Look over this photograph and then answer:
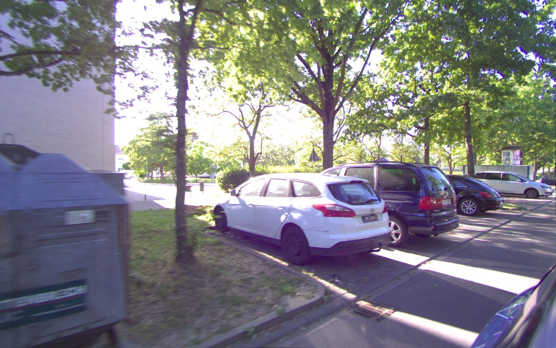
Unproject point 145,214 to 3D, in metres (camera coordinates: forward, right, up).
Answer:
(9.03, -4.04, -1.32)

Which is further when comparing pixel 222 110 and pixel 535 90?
pixel 535 90

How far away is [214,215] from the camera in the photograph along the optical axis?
7175 millimetres

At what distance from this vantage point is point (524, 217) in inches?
393

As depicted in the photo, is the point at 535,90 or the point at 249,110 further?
the point at 535,90

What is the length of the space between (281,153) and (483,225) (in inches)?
2410

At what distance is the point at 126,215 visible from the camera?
866cm

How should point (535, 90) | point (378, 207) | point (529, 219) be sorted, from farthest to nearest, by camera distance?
1. point (535, 90)
2. point (529, 219)
3. point (378, 207)

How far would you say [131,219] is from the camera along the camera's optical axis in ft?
25.9

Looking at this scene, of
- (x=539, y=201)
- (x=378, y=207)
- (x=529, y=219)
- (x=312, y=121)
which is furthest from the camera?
(x=312, y=121)

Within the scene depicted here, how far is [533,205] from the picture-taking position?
13503 mm

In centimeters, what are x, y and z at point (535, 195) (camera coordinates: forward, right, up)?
(1891, 1719, -153)

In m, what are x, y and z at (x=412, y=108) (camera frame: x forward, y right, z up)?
(15.40, 7.40, 3.22)

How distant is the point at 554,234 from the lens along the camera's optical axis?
23.5 feet

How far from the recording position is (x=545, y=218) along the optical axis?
9688mm

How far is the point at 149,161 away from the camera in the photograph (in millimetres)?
52865

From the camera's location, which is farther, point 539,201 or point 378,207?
point 539,201

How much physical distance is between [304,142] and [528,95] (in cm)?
3214

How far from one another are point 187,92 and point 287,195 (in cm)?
232

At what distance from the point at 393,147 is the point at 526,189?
574 inches

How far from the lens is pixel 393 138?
3386 cm

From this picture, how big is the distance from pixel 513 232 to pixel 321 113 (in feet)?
28.2

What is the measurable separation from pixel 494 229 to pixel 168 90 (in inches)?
347
